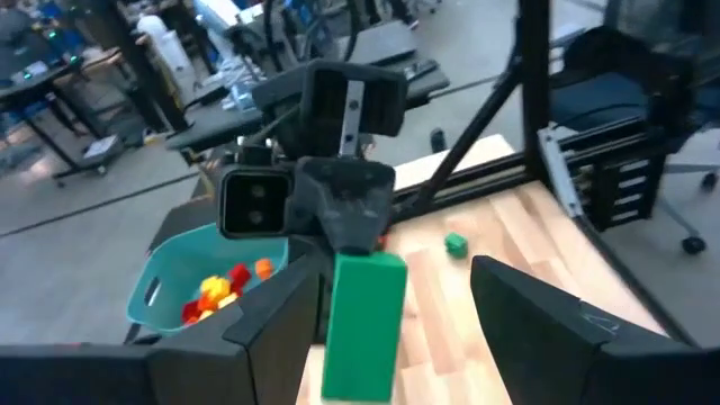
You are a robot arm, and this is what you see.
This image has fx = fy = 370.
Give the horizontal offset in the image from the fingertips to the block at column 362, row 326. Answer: Left: 1.0 centimeters.
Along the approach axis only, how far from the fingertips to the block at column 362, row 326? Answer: 2.4 centimeters.
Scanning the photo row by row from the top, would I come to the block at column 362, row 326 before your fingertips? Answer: No.
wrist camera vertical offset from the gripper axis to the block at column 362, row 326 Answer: Down: 4.0 centimeters.
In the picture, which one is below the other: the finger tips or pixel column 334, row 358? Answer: Pixel column 334, row 358.
